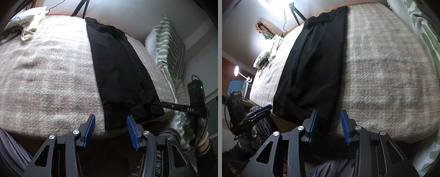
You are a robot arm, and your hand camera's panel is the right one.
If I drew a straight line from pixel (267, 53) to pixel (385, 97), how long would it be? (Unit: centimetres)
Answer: 58.7
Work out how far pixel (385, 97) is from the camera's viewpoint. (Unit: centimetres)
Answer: 10.2
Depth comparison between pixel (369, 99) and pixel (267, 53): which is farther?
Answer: pixel (267, 53)
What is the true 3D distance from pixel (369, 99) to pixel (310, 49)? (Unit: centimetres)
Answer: 19.6
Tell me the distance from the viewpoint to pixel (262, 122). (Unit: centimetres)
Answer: 30.3
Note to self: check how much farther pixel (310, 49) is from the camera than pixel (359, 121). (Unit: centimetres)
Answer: 9.7
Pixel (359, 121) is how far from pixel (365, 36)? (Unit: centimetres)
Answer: 18.2
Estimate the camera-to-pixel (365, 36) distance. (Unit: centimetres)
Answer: 15.5
